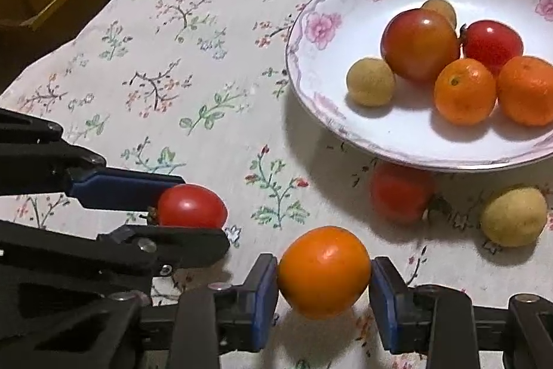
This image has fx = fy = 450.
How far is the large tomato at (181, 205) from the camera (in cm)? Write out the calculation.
Physical size ~ 2.9 cm
Edge pixels: (157, 204), (226, 207)
Size in pixels = sqrt((226 - 157)**2 + (207 - 204)**2) = 69 px
Depth = focal length * physical size / size in pixels = 450 * 2.9 / 69 = 18.9 cm
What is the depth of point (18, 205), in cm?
24.0
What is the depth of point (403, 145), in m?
0.211
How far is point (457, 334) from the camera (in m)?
0.076
